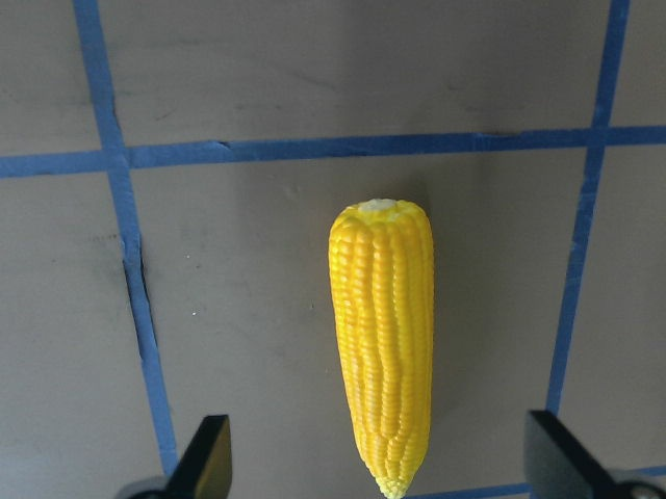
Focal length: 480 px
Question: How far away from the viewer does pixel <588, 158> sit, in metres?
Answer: 0.251 metres.

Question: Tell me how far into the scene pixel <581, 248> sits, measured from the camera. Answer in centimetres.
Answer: 26.9 centimetres.

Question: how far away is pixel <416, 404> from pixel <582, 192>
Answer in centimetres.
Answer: 14.3 centimetres.

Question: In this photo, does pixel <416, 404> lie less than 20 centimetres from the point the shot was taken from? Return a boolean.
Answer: False

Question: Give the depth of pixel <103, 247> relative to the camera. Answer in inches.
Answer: 9.5 inches.

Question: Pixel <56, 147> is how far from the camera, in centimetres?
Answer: 22.2 centimetres.

